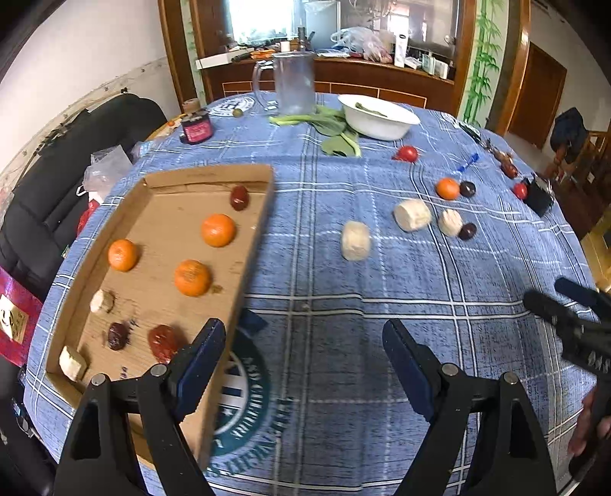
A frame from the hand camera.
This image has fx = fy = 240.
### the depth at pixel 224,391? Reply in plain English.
About 0.150 meters from the camera.

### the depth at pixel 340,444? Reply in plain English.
About 0.125 meters from the camera.

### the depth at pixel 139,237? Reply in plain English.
About 0.244 meters from the camera.

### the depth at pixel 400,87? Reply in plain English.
About 0.693 meters from the camera.

